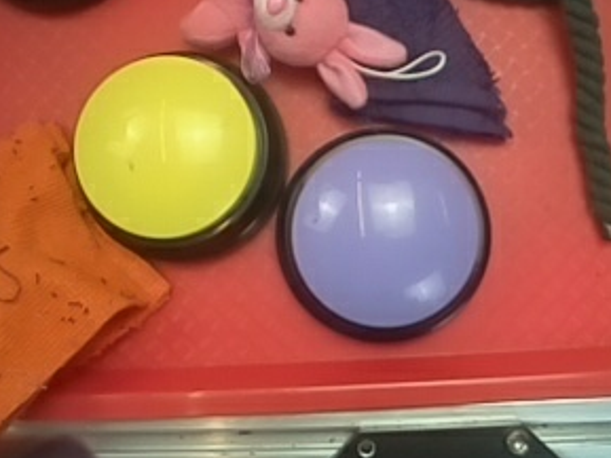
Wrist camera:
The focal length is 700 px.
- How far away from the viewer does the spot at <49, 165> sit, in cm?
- 29.0 centimetres
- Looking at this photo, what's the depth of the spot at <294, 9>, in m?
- 0.268 metres
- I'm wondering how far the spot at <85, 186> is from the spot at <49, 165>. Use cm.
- 2.4 centimetres
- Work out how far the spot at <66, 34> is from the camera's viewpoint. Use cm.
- 31.4 centimetres
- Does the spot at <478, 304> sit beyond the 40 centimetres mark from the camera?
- No
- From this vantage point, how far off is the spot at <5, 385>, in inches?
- 10.7 inches
